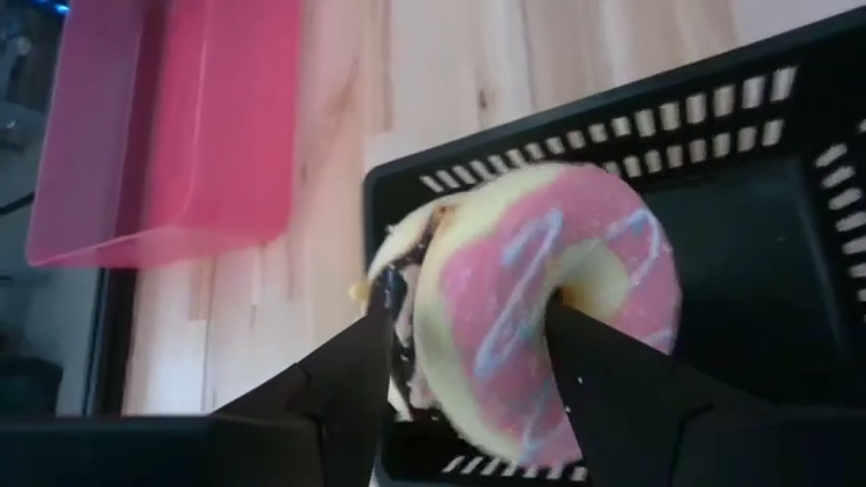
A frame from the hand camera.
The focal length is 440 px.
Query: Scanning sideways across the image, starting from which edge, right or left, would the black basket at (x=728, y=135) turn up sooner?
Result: right
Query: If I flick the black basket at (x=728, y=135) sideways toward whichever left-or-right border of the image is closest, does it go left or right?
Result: right
